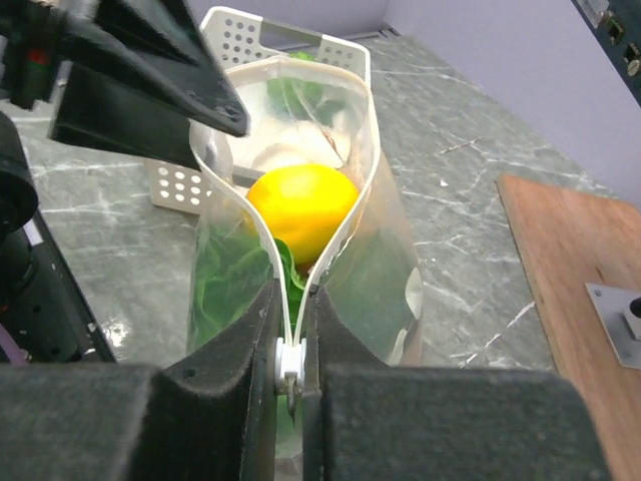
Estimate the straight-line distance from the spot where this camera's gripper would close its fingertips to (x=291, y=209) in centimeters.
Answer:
10.1

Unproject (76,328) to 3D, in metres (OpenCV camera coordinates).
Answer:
(-0.190, 0.068, 0.333)

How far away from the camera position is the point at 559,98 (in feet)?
2.228

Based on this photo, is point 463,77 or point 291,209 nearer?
point 291,209

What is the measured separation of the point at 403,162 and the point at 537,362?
28.7 centimetres

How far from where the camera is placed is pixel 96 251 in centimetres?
38.3

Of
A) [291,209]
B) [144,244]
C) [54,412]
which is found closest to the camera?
[54,412]

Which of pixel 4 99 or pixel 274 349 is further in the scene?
pixel 4 99

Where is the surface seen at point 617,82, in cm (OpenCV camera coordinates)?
(41.8, -22.2, 61.1)

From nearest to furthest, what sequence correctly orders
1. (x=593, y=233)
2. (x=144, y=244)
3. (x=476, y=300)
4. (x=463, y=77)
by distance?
(x=144, y=244), (x=476, y=300), (x=593, y=233), (x=463, y=77)

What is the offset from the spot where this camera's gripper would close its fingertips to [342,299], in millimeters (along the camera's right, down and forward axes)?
(16, 4, 17)

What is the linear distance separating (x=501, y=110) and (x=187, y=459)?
2.650ft

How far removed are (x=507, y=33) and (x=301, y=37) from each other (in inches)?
14.33

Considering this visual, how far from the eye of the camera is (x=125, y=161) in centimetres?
45.6

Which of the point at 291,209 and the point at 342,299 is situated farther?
the point at 291,209

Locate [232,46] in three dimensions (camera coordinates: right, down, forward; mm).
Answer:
(-116, -256, 569)

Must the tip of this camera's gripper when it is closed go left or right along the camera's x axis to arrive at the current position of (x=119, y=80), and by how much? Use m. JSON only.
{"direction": "left", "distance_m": 0.072}

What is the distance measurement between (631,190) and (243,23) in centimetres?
60.6

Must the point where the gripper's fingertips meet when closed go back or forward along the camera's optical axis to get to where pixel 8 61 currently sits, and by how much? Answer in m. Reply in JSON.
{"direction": "forward", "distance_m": 0.023}

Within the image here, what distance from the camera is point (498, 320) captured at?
45.2cm

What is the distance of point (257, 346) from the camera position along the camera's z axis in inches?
3.52

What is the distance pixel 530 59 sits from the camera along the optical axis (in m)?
0.691

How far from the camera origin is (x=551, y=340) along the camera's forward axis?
44.7 cm

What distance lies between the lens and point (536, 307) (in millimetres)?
477

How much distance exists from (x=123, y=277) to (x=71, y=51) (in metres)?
0.251

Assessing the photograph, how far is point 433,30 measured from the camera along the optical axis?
2.632 feet
